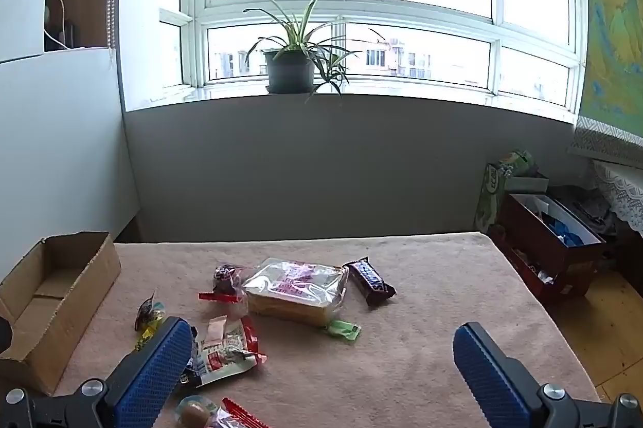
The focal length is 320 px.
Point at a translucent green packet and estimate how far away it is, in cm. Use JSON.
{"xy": [345, 330], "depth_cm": 33.1}
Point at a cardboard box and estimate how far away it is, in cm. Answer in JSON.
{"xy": [51, 295], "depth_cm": 34.4}
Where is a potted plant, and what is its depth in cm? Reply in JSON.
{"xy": [293, 63], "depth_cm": 73.2}
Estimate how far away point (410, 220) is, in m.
0.972
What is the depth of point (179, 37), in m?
1.199
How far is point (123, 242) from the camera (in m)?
0.885
